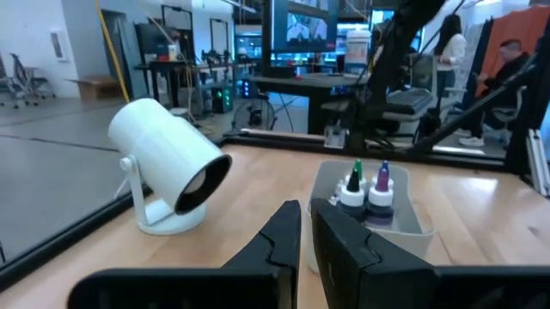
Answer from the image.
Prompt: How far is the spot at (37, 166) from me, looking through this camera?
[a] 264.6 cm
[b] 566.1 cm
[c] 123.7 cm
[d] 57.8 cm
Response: [a] 264.6 cm

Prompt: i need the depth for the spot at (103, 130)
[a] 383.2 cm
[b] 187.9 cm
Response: [a] 383.2 cm

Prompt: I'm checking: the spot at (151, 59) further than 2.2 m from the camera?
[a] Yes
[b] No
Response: [a] Yes

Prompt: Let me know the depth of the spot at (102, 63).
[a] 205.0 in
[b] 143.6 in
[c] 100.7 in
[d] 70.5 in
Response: [a] 205.0 in

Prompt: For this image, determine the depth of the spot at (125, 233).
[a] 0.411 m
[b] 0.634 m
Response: [a] 0.411 m

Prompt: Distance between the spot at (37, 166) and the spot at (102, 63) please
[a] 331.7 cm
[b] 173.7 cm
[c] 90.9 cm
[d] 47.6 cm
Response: [a] 331.7 cm

